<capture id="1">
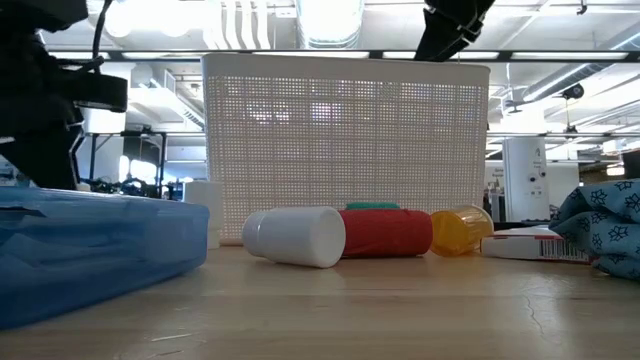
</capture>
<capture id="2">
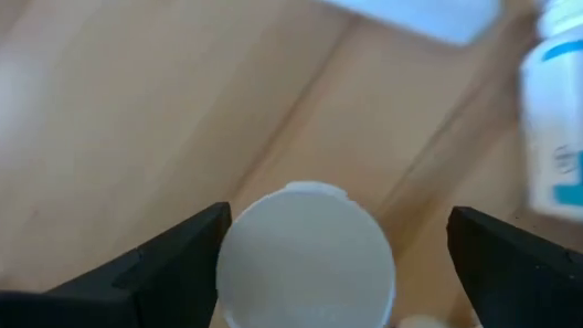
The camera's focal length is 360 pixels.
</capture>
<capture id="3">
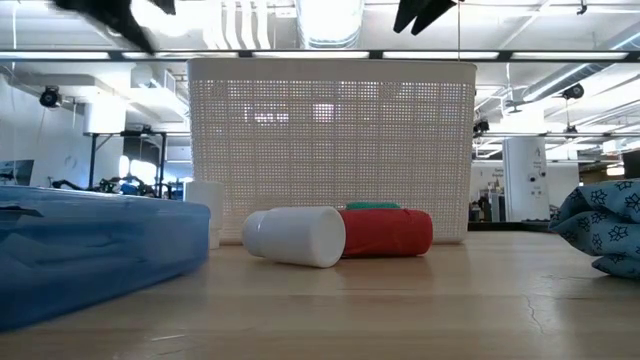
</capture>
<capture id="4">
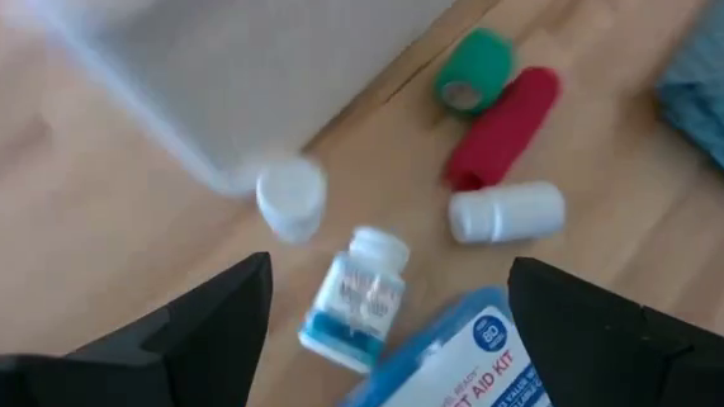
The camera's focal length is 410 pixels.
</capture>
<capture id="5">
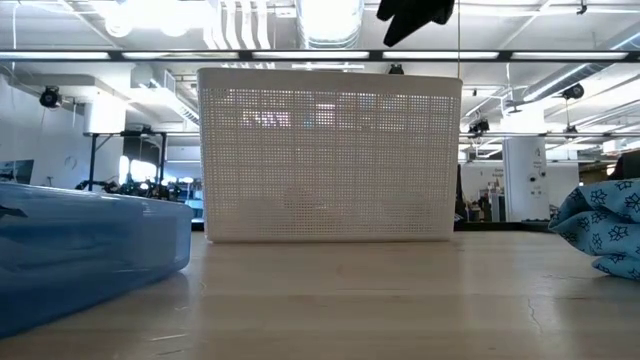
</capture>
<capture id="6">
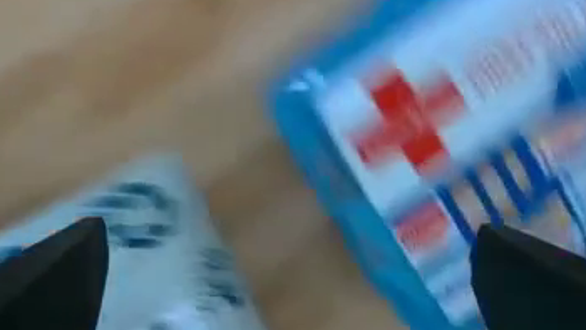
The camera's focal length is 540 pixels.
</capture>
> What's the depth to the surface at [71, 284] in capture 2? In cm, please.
6.3 centimetres
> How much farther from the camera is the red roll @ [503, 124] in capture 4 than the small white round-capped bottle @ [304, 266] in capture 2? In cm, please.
21.6 centimetres
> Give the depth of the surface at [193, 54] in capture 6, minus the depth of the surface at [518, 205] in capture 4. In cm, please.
-5.3 centimetres
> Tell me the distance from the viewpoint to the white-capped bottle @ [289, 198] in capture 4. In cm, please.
23.3 centimetres
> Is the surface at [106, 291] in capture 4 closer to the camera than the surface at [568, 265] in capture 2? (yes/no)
no
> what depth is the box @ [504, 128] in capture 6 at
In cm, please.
21.8 centimetres
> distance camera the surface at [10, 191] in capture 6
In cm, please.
22.9 centimetres
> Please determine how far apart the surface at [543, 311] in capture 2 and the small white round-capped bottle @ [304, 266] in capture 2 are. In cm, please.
5.1 centimetres
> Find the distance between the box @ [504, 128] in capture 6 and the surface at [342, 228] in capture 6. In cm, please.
7.9 centimetres
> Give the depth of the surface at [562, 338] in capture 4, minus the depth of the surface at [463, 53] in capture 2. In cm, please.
-6.0 centimetres
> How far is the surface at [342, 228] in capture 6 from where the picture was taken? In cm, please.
24.6 centimetres
